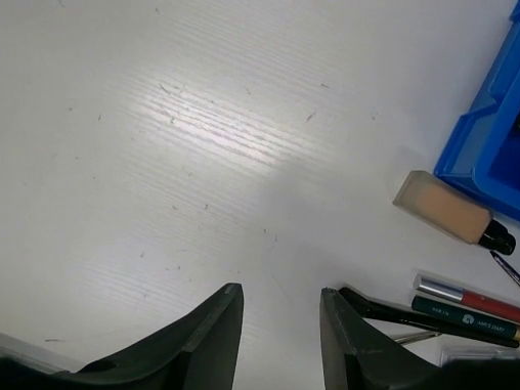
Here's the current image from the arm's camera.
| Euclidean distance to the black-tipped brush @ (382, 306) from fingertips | 214 mm |
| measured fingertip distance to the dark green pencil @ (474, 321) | 256 mm |
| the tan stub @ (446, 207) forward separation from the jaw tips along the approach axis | 139 mm |
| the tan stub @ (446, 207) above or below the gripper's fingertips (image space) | above |
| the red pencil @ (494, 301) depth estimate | 345 mm |
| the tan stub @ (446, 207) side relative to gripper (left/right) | right |
